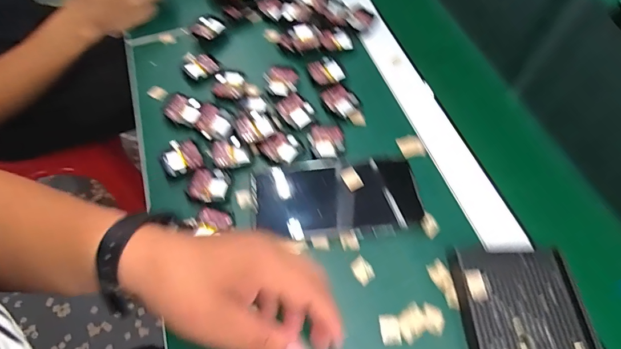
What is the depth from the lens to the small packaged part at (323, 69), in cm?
49.1
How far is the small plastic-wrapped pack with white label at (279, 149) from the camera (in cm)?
43.3
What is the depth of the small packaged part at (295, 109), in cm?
46.3
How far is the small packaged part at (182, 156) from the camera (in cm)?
43.5
